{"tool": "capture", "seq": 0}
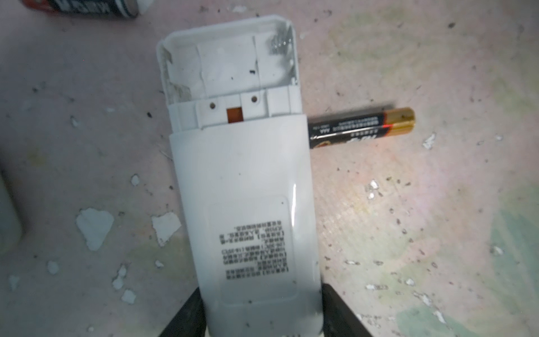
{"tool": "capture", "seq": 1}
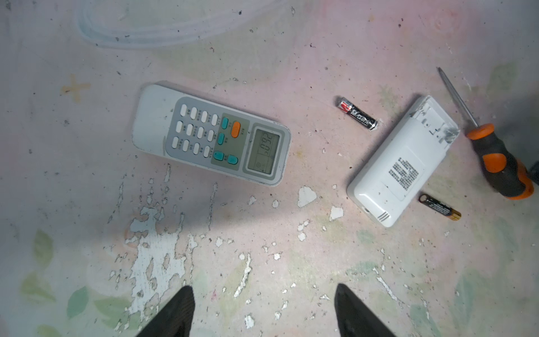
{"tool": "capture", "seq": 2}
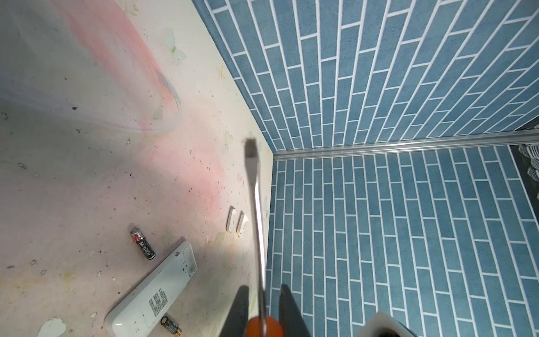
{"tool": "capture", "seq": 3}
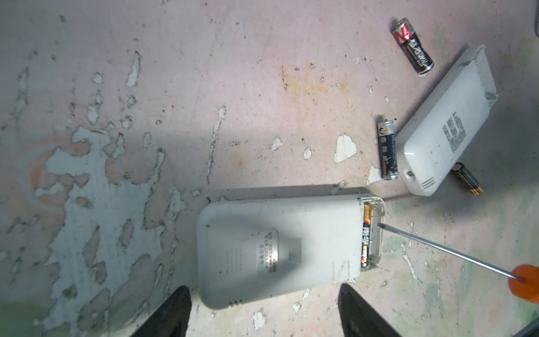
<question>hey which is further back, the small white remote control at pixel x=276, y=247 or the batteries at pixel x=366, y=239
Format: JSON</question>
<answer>{"result": "batteries"}</answer>
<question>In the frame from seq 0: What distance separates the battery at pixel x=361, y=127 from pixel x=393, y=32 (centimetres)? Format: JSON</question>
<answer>{"result_cm": 3.8}</answer>
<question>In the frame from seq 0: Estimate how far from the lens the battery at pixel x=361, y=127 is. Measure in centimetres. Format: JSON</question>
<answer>{"result_cm": 7.7}</answer>
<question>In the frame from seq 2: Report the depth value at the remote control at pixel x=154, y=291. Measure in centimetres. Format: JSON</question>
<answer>{"result_cm": 23.2}</answer>
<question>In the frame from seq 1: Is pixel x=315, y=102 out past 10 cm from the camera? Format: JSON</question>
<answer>{"result": true}</answer>
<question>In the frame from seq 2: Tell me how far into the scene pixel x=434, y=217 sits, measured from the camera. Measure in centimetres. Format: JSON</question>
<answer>{"result_cm": 65.0}</answer>
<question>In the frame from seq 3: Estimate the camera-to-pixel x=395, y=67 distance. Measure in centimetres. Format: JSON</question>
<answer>{"result_cm": 14.9}</answer>
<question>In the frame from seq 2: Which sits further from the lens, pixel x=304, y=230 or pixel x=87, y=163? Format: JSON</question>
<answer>{"result": "pixel x=304, y=230"}</answer>
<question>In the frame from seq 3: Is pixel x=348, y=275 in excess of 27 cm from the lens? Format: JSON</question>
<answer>{"result": false}</answer>
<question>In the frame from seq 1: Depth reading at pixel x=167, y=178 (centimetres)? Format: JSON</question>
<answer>{"result_cm": 17.9}</answer>
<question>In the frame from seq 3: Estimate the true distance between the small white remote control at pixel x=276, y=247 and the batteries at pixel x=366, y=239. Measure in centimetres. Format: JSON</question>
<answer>{"result_cm": 7.3}</answer>
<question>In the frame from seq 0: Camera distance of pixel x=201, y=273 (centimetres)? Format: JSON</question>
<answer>{"result_cm": 7.6}</answer>
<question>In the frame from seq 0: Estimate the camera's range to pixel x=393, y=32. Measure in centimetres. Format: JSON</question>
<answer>{"result_cm": 7.7}</answer>
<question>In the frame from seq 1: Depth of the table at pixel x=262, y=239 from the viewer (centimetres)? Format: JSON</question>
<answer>{"result_cm": 18.5}</answer>
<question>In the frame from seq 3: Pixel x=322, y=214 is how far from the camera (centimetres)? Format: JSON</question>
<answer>{"result_cm": 11.6}</answer>
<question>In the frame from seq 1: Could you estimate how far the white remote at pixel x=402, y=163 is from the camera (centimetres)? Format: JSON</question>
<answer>{"result_cm": 18.3}</answer>
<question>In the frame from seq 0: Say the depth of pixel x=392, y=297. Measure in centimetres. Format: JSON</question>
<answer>{"result_cm": 9.4}</answer>
